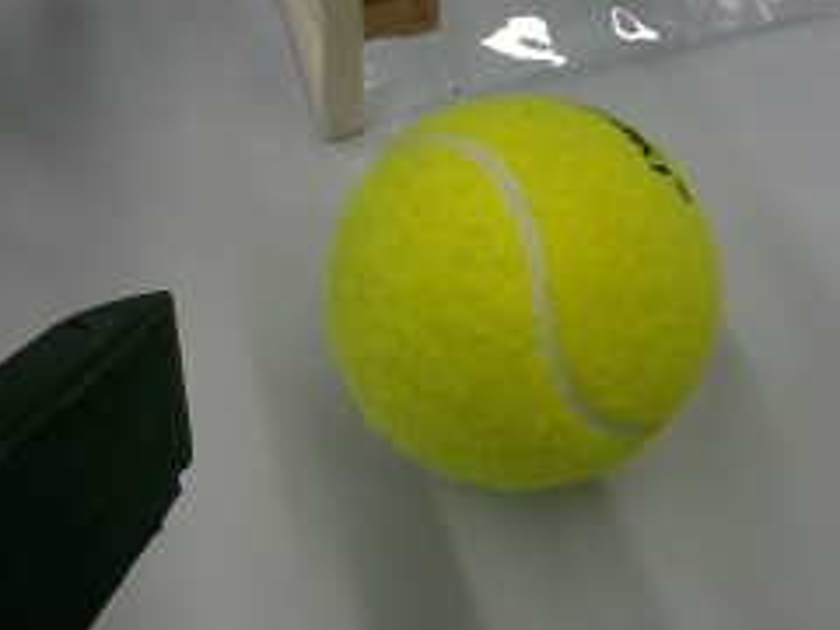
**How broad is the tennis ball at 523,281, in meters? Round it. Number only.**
0.06

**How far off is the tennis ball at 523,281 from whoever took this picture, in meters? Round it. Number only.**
0.10

